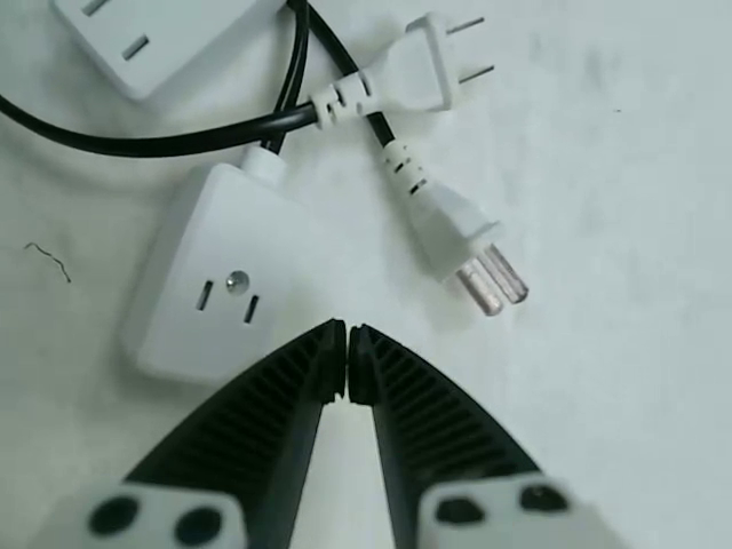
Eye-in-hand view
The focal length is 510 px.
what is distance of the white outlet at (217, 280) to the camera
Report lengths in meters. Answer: 0.113 m
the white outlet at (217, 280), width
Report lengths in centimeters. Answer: 3.3 cm
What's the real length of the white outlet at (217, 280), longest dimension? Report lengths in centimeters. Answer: 5.5 cm
